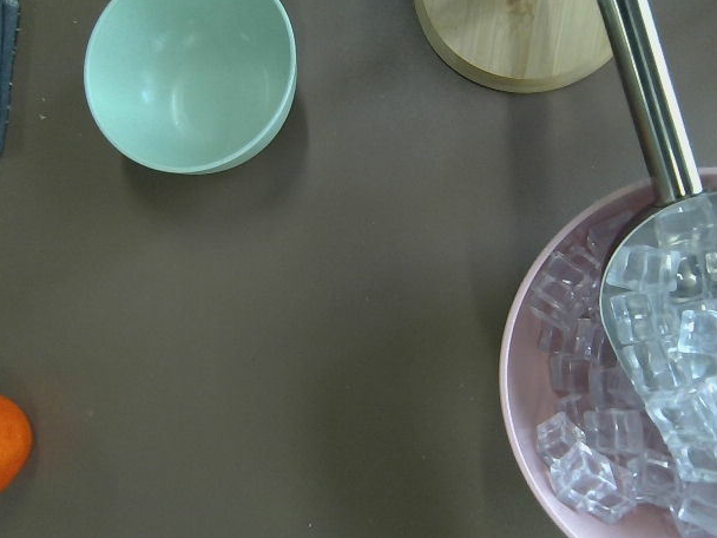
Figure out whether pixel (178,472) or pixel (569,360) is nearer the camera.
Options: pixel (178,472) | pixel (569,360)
pixel (569,360)
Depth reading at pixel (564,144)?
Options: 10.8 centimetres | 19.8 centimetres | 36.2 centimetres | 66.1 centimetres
36.2 centimetres
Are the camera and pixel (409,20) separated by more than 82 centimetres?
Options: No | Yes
No
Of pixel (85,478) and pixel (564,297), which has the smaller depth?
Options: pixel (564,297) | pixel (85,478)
pixel (564,297)
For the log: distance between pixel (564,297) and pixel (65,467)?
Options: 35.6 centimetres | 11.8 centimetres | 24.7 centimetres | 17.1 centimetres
35.6 centimetres
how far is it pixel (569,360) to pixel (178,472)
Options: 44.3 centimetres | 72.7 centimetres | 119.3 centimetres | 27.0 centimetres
27.0 centimetres
